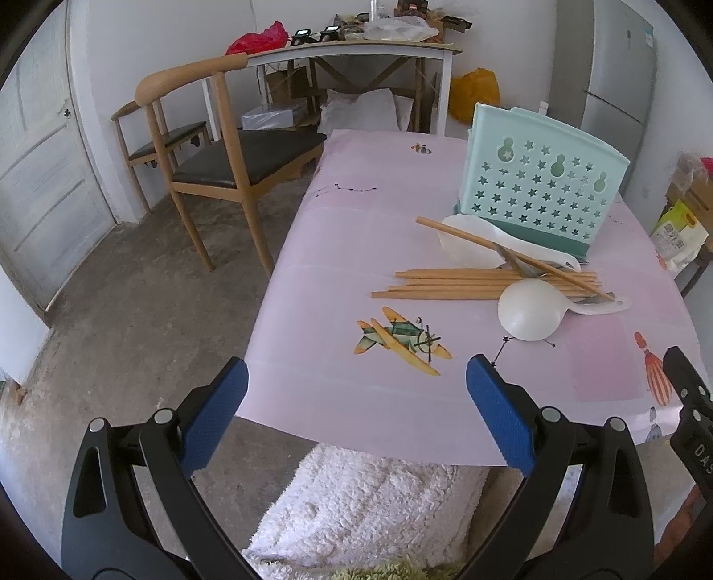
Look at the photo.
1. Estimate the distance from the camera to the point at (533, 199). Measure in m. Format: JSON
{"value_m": 0.24}
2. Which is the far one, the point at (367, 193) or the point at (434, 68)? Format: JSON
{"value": "point at (434, 68)"}
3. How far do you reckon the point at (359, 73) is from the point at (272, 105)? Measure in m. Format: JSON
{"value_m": 0.79}
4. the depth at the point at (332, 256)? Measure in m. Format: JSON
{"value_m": 0.26}
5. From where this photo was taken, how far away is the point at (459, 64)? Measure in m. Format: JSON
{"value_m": 1.46}
